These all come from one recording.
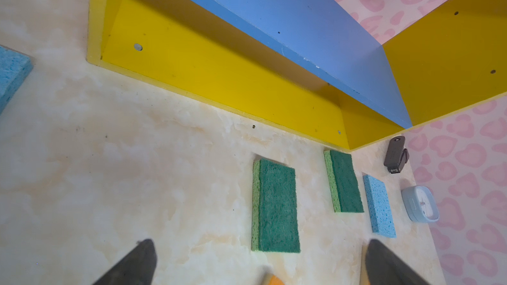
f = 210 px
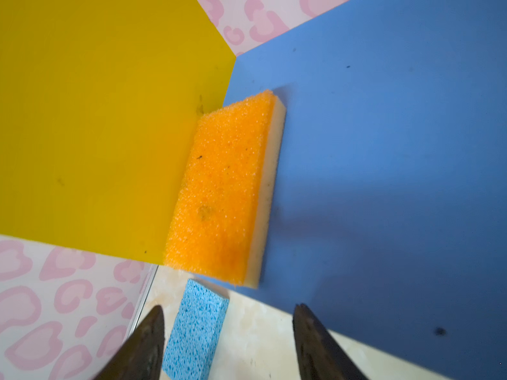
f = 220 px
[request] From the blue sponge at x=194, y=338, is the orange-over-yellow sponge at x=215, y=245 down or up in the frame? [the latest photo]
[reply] Up
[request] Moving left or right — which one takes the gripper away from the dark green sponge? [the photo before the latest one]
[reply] Left
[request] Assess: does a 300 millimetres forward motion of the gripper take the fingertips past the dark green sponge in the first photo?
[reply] Yes
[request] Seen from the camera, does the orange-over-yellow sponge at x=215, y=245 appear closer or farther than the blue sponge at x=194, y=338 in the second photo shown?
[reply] Closer
